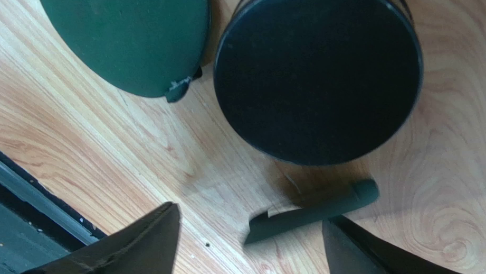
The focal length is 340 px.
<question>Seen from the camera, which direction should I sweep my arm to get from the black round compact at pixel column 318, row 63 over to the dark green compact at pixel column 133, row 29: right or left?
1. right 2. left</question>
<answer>2</answer>
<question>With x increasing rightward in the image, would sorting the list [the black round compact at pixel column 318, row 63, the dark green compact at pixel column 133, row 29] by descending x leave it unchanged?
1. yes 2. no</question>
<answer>1</answer>
